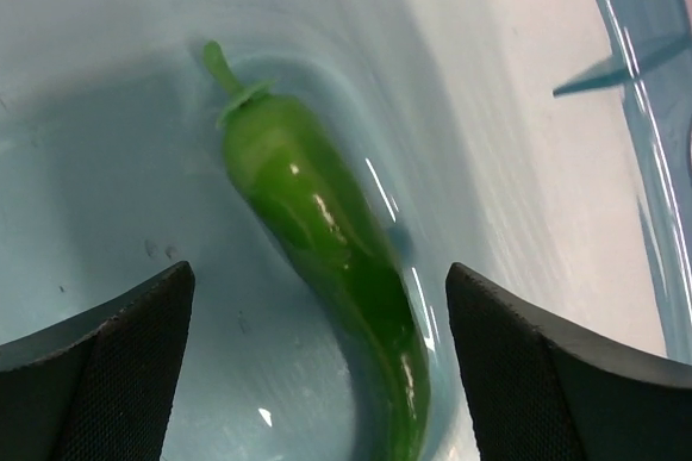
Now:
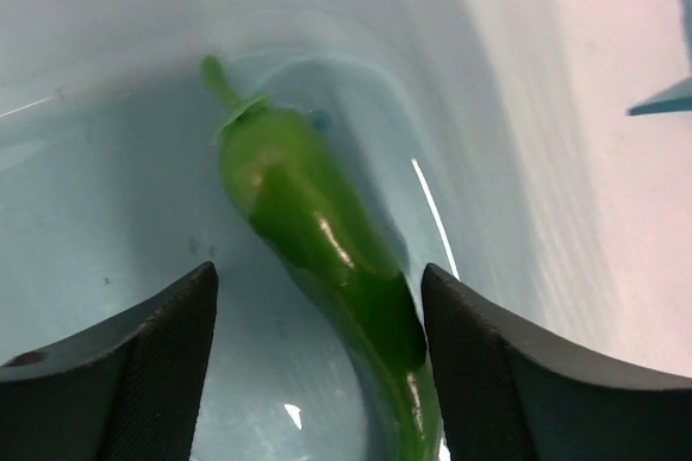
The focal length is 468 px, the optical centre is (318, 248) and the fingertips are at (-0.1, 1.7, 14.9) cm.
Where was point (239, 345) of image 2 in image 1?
[204, 347]
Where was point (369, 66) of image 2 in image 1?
[317, 63]
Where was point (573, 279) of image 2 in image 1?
[523, 260]
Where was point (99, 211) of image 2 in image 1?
[48, 219]
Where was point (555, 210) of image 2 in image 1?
[501, 193]
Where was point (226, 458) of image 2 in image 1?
[197, 459]
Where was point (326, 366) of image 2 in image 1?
[292, 364]
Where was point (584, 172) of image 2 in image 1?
[522, 153]
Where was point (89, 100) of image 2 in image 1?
[34, 105]
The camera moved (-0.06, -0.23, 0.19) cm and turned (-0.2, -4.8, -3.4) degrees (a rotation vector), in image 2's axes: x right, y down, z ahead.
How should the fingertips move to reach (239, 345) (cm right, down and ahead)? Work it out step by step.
In image 1: (204, 347)
Lens distortion: small
Without the rotation = (204, 347) rotated by (0.2, 4.8, 3.4) degrees = (239, 338)
Disparity in y = 338 − 345 = -7 px, too small to triangulate
Depth by eye ≈ 15.6 cm
Right of the camera = (x − centre x) × depth ÷ focal length = (239 − 318) × 15.6 ÷ 468 = -2.6 cm
Down from the camera = (y − centre y) × depth ÷ focal length = (345 − 248) × 15.6 ÷ 468 = 3.2 cm
From the fingertips = (right, down, depth) − fingertips = (-2.6, 3.2, 15.6) − (-0.1, 1.7, 14.9) = (-2.5, 1.5, 0.7) cm
Between the fingers? maybe
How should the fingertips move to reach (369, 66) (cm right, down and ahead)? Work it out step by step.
In image 1: (317, 63)
Lens distortion: small
Without the rotation = (317, 63) rotated by (0.2, 4.8, 3.4) degrees = (367, 62)
Disparity in y = 62 − 66 = -4 px, too small to triangulate
Depth by eye ≈ 14.3 cm
Right of the camera = (x − centre x) × depth ÷ focal length = (369 − 318) × 14.3 ÷ 468 = 1.6 cm
Down from the camera = (y − centre y) × depth ÷ focal length = (66 − 248) × 14.3 ÷ 468 = -5.6 cm
From the fingertips = (right, down, depth) − fingertips = (1.6, -5.6, 14.3) − (-0.1, 1.7, 14.9) = (1.7, -7.3, -0.6) cm
Between the fingers? no
